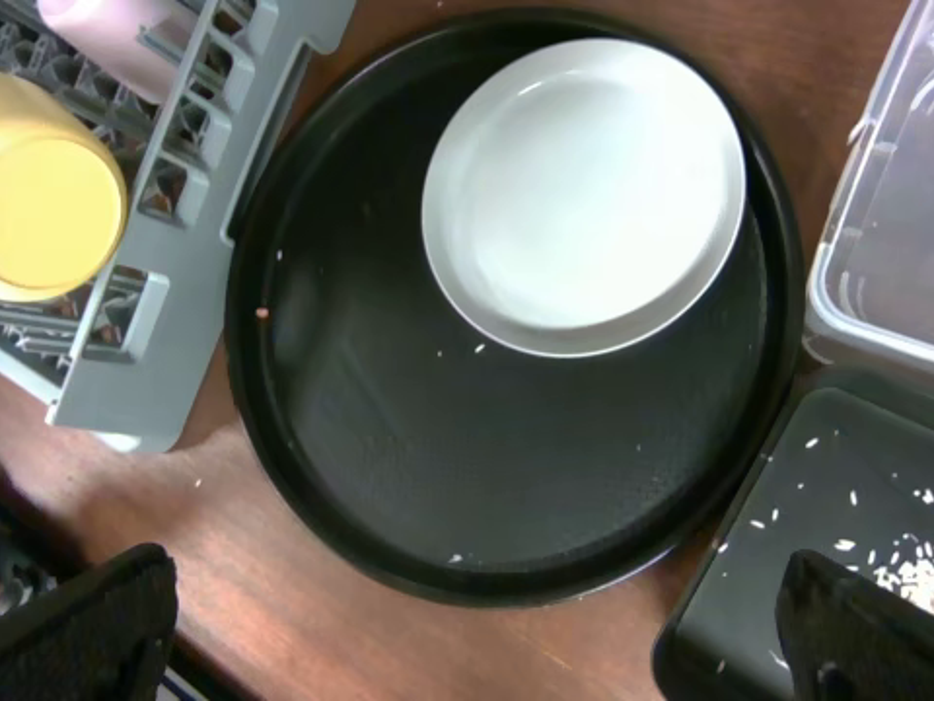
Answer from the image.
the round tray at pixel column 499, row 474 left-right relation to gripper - Right.
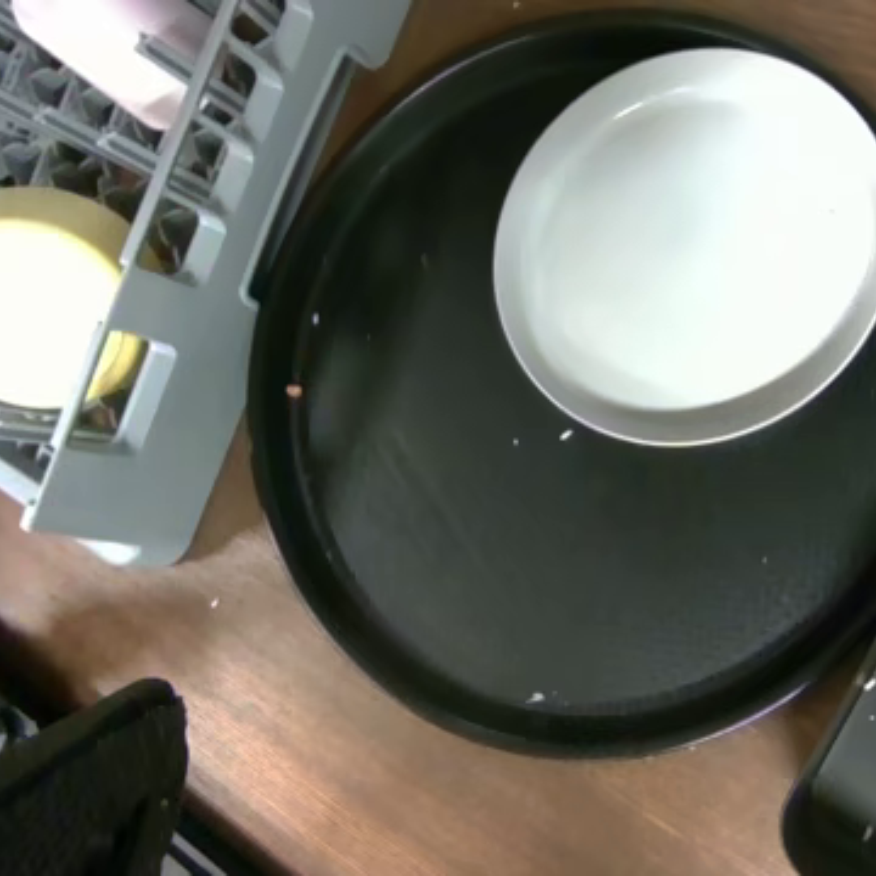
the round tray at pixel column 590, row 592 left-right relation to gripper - Right.
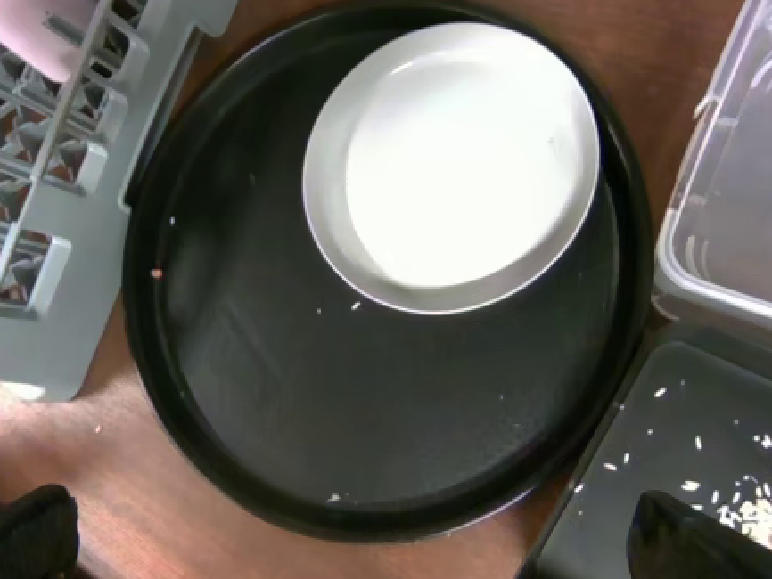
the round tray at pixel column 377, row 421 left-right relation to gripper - Right.
